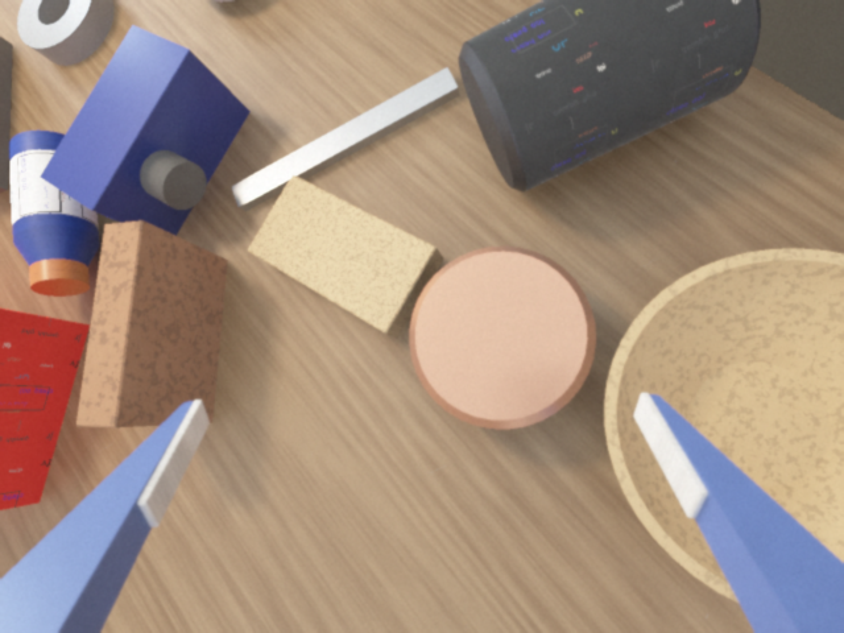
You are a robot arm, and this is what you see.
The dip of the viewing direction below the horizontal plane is 72 deg.
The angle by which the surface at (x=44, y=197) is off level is 35 deg.
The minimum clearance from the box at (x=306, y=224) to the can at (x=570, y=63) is 0.048 m.
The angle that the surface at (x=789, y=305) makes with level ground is 43 deg.
